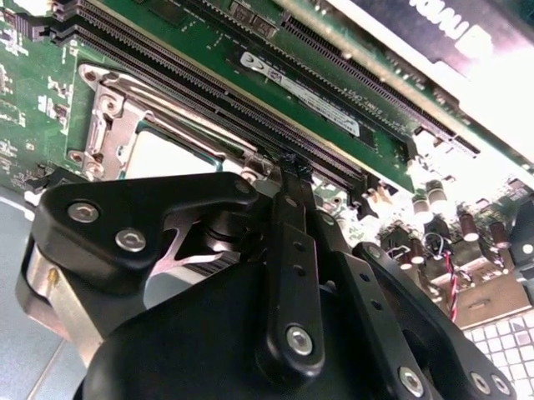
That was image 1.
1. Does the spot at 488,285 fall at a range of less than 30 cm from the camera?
yep
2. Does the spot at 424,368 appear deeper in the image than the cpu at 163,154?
nope
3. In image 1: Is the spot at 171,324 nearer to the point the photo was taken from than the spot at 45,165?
yep
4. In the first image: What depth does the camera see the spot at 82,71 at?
13.8 cm
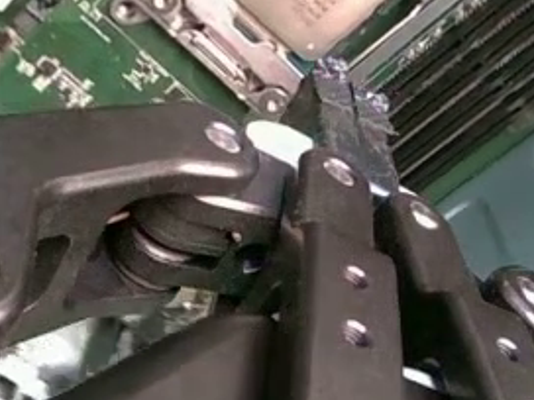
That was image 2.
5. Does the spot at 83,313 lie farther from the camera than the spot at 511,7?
nope
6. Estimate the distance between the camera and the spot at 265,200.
11.3 cm
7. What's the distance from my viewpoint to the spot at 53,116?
9.8 cm
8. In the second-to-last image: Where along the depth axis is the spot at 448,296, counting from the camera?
17.9 cm
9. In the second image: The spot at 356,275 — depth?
9.4 cm
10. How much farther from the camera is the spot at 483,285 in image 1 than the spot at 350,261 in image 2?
7.1 cm
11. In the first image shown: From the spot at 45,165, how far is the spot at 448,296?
23.7 cm
